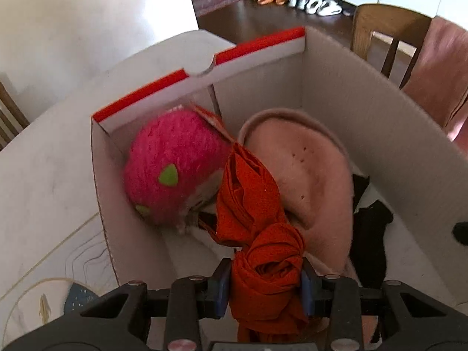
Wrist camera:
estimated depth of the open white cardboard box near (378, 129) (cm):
21.2
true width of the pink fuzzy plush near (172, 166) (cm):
8.3
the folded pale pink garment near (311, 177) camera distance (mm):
212
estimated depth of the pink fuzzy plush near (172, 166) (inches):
7.1
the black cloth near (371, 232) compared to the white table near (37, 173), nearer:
black cloth
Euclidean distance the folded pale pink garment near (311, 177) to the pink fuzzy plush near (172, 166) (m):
0.104
